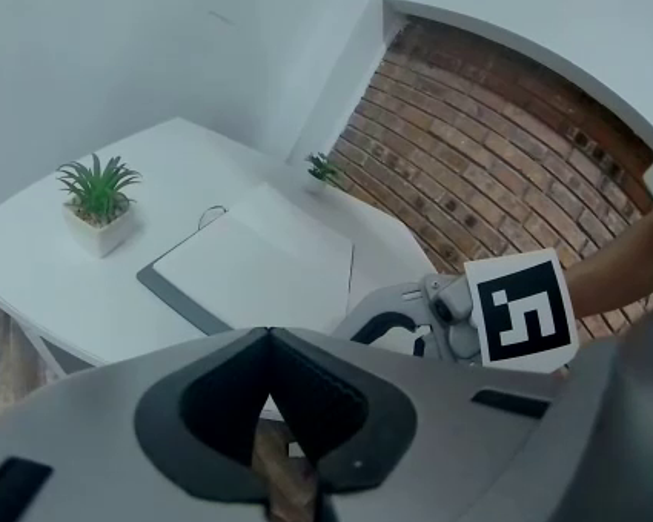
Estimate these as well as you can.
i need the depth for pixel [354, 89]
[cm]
about 76.3 centimeters
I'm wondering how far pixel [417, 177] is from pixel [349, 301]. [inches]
about 24.4 inches
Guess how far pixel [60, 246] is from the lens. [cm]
about 13.0 centimeters
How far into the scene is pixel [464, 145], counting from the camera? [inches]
about 25.9 inches
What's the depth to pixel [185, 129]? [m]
about 0.433 meters
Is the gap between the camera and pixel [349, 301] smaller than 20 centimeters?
no
